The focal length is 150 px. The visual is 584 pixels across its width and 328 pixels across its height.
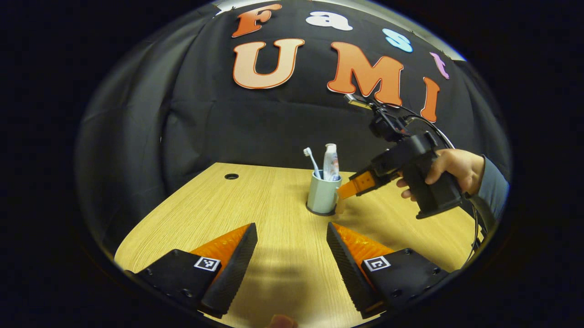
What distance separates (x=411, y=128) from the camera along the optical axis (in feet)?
1.905

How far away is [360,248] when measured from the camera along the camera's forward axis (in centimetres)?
8.7

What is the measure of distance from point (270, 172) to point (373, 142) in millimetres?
531

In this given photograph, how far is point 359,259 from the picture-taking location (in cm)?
7.2

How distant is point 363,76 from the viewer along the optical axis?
481 mm

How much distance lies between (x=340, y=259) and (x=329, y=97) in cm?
63.6

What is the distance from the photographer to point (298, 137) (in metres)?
0.650

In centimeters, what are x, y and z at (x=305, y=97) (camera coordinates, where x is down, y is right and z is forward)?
(-33.8, 5.8, 55.8)

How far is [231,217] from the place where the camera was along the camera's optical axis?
1.151ft

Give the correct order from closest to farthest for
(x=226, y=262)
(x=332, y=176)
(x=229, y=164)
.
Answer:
(x=226, y=262), (x=332, y=176), (x=229, y=164)

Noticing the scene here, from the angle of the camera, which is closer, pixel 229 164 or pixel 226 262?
pixel 226 262

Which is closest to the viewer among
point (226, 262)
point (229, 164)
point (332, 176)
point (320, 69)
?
point (226, 262)

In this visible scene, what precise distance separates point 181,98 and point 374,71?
0.949 metres

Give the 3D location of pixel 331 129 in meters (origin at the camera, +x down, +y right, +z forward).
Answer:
(-0.192, 0.178, 0.619)

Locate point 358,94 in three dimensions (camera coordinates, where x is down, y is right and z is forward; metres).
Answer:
(-0.366, 0.297, 0.524)

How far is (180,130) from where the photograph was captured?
567mm

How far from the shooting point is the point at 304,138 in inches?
25.56

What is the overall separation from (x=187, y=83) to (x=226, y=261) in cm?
84.8

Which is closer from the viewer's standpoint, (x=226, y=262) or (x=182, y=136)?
(x=226, y=262)

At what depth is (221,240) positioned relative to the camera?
9.8 centimetres

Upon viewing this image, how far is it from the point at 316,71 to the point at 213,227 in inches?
28.83

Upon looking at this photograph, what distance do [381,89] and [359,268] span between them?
2.468 ft
